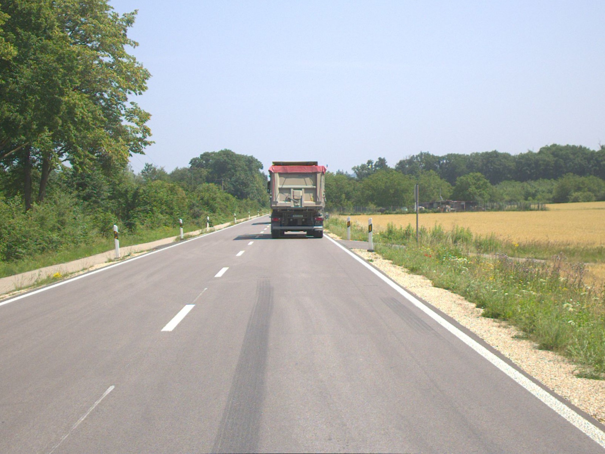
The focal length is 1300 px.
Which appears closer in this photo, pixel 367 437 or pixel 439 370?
pixel 367 437

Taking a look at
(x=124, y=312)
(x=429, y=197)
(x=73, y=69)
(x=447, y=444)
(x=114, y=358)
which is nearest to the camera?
(x=447, y=444)

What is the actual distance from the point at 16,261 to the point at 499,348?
31127 mm

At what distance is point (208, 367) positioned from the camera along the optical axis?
12171 mm

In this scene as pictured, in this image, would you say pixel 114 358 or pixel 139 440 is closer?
pixel 139 440

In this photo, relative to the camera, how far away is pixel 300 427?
8.98m

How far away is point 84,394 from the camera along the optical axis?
1058 cm

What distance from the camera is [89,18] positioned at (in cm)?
7271

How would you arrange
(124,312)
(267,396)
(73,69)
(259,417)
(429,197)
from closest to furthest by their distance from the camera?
(259,417) < (267,396) < (124,312) < (429,197) < (73,69)

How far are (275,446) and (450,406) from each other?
85.6 inches

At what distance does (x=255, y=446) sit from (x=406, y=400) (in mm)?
2167

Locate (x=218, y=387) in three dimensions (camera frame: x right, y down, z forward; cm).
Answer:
(-71, 134, 1088)

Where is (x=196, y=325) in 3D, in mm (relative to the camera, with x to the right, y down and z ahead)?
(-1341, 1234, 16317)

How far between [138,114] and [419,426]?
69.1 m

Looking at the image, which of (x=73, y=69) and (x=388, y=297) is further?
(x=73, y=69)

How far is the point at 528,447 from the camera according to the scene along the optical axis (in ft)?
27.2

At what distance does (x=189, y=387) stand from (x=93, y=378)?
1147mm

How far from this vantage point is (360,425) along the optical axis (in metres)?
9.13

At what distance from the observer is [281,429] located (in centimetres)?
895

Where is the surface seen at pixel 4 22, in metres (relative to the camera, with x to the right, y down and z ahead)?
(-9.95, -6.78, 43.19)

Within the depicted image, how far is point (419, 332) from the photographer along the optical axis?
15758 mm

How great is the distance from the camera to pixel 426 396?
10495 millimetres

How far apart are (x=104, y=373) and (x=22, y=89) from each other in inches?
1714
